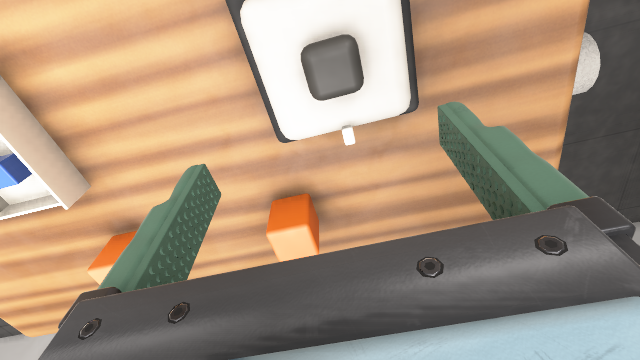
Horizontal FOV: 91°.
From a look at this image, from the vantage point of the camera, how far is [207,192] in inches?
5.90

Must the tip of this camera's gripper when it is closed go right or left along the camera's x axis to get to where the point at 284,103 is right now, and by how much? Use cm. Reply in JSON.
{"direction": "left", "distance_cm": 2.5}

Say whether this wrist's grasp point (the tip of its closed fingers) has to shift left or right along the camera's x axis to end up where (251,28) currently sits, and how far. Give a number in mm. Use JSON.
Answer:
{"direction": "left", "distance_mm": 42}

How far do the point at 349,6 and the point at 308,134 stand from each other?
88 millimetres

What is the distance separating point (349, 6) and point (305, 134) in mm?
88

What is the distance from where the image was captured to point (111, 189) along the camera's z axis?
307mm

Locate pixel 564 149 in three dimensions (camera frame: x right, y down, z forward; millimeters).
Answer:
(927, -116, 1203)

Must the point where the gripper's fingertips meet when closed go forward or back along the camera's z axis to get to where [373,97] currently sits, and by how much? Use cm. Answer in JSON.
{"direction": "forward", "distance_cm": 6.6}

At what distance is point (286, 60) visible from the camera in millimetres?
204

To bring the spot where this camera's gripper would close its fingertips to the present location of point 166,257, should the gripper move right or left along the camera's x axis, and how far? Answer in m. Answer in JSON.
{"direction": "left", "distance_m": 0.054}

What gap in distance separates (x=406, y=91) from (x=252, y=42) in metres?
0.107

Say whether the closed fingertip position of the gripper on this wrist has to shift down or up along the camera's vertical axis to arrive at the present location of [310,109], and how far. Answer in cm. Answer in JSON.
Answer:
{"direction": "up", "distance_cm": 3.7}

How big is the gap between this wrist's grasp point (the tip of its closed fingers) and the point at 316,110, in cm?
7.9

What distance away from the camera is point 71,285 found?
385mm

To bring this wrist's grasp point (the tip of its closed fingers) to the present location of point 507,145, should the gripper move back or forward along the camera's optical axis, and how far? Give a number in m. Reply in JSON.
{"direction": "back", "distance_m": 0.050}

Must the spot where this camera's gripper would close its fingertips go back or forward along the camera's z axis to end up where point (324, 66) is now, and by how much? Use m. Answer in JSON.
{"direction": "forward", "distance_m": 0.039}

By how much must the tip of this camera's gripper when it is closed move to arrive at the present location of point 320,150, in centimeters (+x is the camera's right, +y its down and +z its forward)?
(0.0, -1.4, 13.4)

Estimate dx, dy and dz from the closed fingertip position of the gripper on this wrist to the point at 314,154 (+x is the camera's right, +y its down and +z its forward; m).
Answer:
(-0.005, -0.010, 0.136)

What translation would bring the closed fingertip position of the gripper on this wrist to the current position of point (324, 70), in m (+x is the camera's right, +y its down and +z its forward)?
(0.002, -0.054, 0.040)

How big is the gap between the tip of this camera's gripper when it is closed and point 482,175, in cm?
7.2
